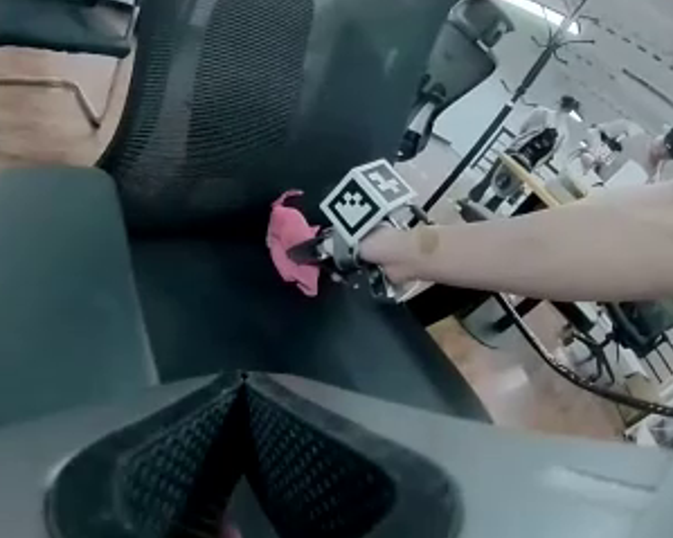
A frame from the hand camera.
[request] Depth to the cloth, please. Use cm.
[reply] 50.7 cm
